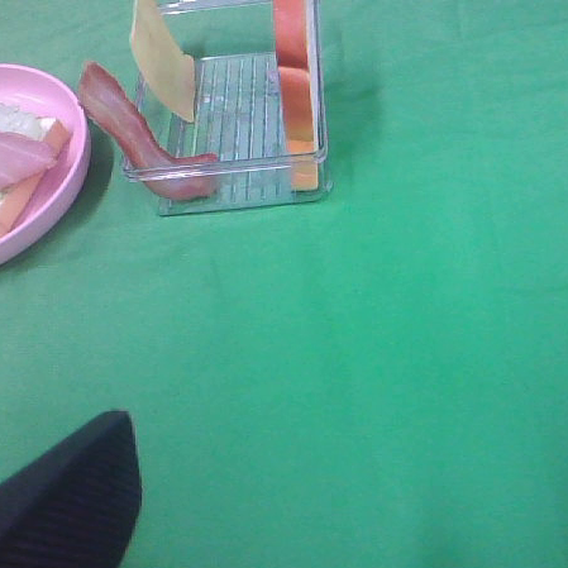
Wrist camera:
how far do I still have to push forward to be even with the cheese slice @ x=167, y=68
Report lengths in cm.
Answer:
41.7 centimeters.
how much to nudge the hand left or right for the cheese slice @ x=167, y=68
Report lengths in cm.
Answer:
13.5 centimeters left.
